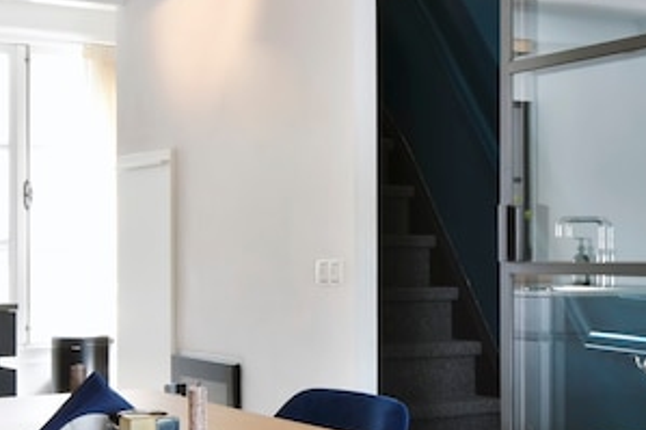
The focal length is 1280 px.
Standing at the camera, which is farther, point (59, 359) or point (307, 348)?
point (59, 359)

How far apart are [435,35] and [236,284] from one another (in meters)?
1.68

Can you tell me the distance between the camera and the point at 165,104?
6814 millimetres

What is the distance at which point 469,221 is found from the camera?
21.5ft

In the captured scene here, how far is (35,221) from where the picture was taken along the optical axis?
28.4 ft

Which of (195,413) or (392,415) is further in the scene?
(392,415)

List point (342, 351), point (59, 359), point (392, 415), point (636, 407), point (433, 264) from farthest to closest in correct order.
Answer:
point (59, 359), point (433, 264), point (342, 351), point (636, 407), point (392, 415)

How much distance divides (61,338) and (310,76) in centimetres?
367

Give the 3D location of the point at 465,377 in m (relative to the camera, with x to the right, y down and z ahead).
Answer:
(0.65, 0.74, 6.05)

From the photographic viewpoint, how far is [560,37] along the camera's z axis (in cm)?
420

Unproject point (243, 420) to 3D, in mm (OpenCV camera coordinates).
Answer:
(-170, 433, 2732)

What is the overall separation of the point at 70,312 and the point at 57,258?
1.29 ft

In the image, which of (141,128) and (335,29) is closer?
(335,29)

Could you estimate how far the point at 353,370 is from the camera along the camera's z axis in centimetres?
531

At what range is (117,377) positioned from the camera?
748 centimetres

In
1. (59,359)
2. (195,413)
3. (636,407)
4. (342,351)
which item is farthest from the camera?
(59,359)

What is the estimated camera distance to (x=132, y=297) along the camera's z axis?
7.11 metres

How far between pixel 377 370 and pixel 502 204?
1.22m

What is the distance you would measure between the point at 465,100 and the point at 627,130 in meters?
2.69

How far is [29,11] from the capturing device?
8.27 m

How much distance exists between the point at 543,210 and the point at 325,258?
4.64 ft

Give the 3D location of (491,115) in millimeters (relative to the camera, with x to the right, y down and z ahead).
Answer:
(858, -511, 6622)

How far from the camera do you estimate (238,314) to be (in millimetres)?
6093
